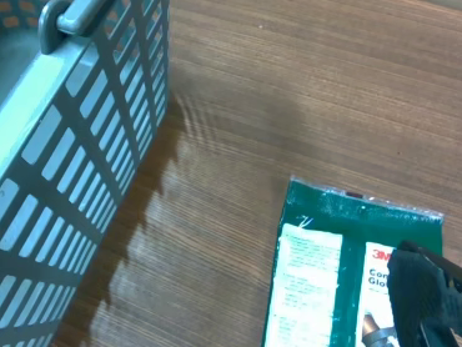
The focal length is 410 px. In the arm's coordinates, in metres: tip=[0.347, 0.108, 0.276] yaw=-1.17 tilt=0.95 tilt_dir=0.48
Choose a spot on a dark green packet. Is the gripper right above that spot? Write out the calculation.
Dark green packet: at (345, 227)
Where the gripper would land: (208, 319)
Gap right in the image: about 0.126 m
Gap up in the image: about 0.076 m
Image right, in the arm's axes = (cos(yaw), sin(yaw)) = (cos(-1.17), sin(-1.17)) = (0.390, -0.921)
Image up, in the arm's axes = (-sin(yaw), cos(yaw)) = (0.921, 0.390)
Move = gap right * image right + gap up * image up = 0.126 * (0.390, -0.921) + 0.076 * (0.921, 0.390) = (0.119, -0.086) m
Goal = tip + move = (0.347, 0.108) + (0.119, -0.086) = (0.466, 0.022) m
Length of the move = sqrt(0.119^2 + (-0.086)^2) = 0.147 m
Lined up (within 0.02 m)? 0.147 >= 0.02, so no
